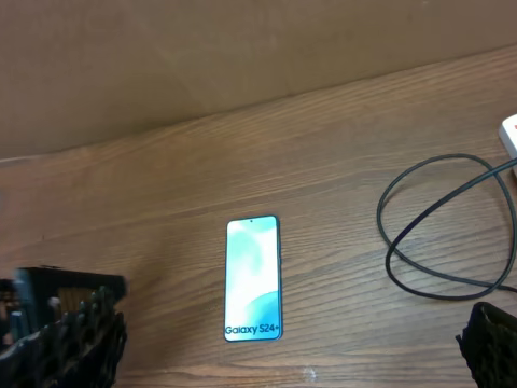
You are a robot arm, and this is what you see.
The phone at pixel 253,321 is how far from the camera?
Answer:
434 mm.
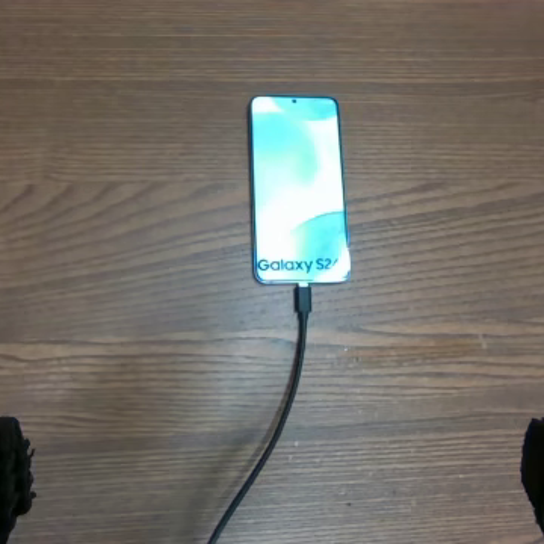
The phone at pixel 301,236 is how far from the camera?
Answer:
387 mm.
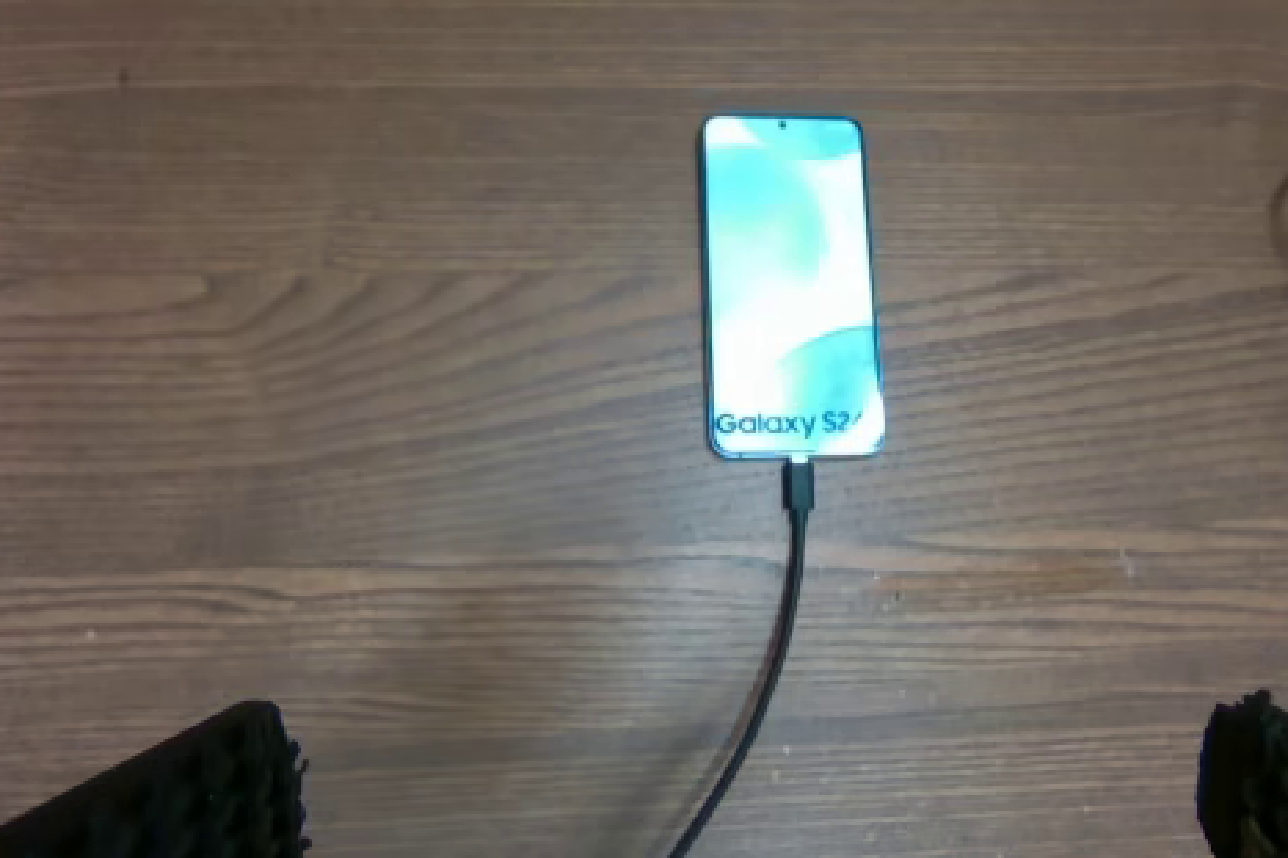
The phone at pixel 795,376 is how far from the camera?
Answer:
387 mm.
